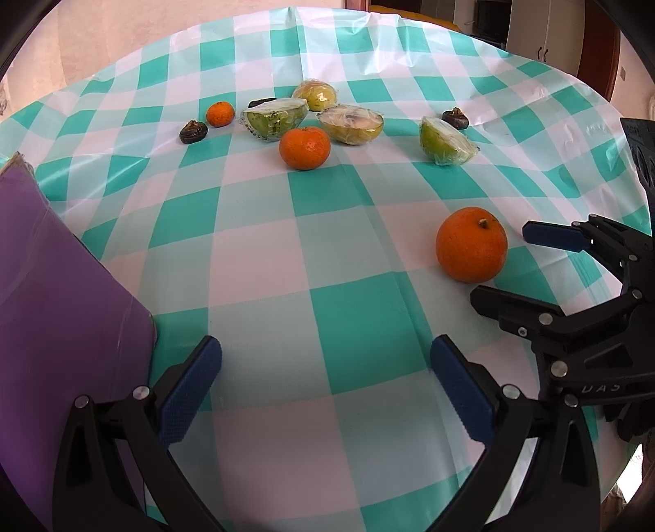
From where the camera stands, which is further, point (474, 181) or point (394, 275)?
point (474, 181)

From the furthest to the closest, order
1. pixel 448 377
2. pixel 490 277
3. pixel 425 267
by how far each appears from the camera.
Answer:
pixel 425 267
pixel 490 277
pixel 448 377

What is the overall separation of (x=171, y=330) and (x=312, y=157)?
0.160m

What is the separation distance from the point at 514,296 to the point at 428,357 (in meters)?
0.053

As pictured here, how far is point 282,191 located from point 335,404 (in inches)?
5.90

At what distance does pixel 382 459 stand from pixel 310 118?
33.7 cm

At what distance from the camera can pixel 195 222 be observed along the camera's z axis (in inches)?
6.55

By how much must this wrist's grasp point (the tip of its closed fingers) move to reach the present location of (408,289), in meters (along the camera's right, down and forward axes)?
(0.045, -0.024, 0.003)

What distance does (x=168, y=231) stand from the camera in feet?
0.533

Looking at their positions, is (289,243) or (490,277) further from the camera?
(289,243)

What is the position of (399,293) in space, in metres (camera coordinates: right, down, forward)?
(0.039, 0.013, 0.132)

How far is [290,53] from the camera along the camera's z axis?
282 millimetres

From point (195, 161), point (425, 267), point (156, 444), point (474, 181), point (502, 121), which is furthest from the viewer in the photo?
point (502, 121)

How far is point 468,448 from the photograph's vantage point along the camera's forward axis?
8.2cm

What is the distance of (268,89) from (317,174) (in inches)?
9.11

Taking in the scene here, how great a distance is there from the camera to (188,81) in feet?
0.876

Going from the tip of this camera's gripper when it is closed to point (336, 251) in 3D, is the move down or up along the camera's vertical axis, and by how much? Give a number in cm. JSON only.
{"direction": "up", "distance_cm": 4.5}

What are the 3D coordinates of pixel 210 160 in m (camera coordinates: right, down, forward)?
(-0.119, -0.111, 0.221)

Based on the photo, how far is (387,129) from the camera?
258mm

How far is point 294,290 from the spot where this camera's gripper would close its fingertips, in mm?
29

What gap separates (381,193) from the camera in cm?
18.3

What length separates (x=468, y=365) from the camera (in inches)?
3.05

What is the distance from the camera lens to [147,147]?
235 mm

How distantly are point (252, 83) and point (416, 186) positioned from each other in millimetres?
302

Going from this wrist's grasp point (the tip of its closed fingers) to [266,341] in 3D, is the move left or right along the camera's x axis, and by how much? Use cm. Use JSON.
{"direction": "left", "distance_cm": 2.9}

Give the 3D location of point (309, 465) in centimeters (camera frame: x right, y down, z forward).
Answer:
(-0.7, 8.2, 8.3)
